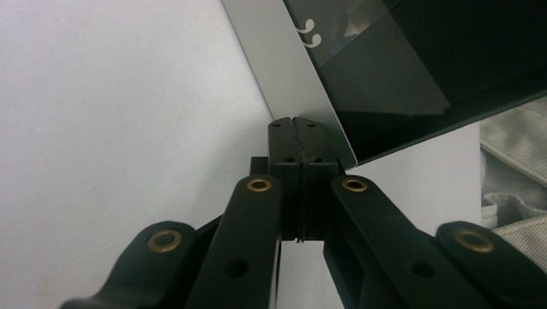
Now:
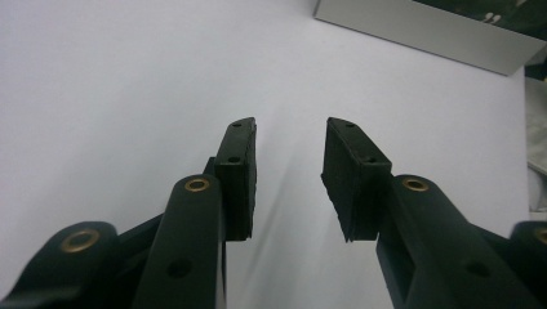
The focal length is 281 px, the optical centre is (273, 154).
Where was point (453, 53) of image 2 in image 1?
out of view
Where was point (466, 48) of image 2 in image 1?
out of view
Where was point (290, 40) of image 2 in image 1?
out of view
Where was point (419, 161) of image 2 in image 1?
hidden
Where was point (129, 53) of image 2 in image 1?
out of view
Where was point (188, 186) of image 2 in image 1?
on the gripper
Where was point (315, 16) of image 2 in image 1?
out of view
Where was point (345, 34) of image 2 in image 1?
out of view
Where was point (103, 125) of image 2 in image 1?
out of view
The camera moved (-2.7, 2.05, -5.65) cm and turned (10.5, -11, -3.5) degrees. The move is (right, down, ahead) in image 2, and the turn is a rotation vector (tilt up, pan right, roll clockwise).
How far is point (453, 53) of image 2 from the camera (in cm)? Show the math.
Same point in image 1: out of view, so can't triangulate
Depth ≈ 20.7 cm
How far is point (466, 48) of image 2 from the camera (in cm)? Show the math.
Same point in image 1: out of view, so can't triangulate
Depth ≈ 20.0 cm
